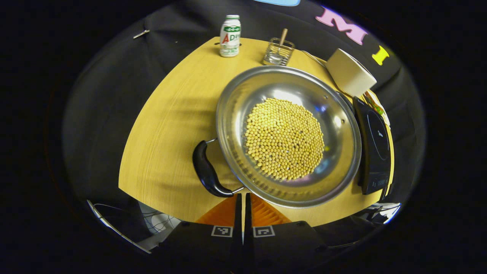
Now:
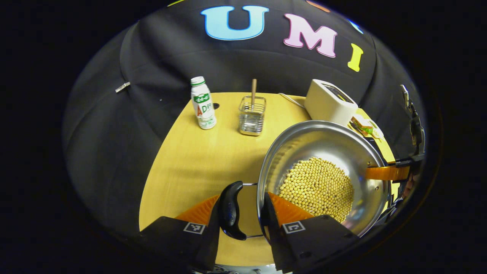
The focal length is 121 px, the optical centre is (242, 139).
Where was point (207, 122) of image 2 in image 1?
[231, 50]
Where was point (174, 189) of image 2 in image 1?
[180, 108]
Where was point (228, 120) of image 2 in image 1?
[251, 54]
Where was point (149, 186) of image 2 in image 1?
[150, 108]
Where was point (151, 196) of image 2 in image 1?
[149, 119]
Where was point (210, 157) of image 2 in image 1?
[228, 81]
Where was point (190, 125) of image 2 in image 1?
[208, 54]
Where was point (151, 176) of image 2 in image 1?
[156, 97]
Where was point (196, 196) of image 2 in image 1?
[207, 115]
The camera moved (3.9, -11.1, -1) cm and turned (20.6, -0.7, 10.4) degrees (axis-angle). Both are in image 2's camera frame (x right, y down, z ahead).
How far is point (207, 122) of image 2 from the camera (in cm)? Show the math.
Match in image 1: (231, 50)
Lens distortion: too large to triangulate
Estimated depth ≈ 39.1 cm
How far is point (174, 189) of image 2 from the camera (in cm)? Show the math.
Match in image 1: (180, 108)
Lens distortion: too large to triangulate
Estimated depth ≈ 25.3 cm
